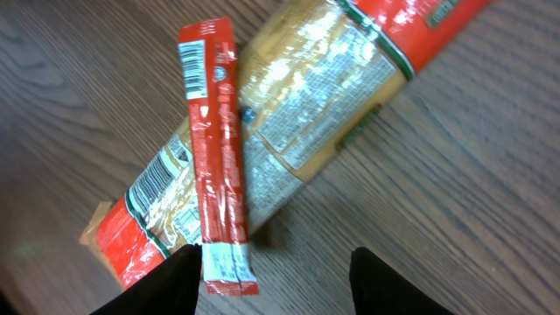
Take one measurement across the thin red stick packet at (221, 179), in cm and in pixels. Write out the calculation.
Real size ≈ 15.3 cm
Endpoints: (204, 22), (234, 295)
Apparent size = sqrt((234 - 204)^2 + (295 - 22)^2) = 275 px
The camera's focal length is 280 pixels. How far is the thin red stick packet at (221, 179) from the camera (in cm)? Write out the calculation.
Distance = focal length * real size / apparent size = 280 * 15.3 / 275 = 15.6 cm
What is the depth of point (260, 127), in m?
0.157
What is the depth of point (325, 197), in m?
0.181
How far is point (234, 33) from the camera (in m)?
0.194
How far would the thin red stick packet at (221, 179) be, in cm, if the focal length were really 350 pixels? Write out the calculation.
Distance = focal length * real size / apparent size = 350 * 15.3 / 275 = 19.5 cm
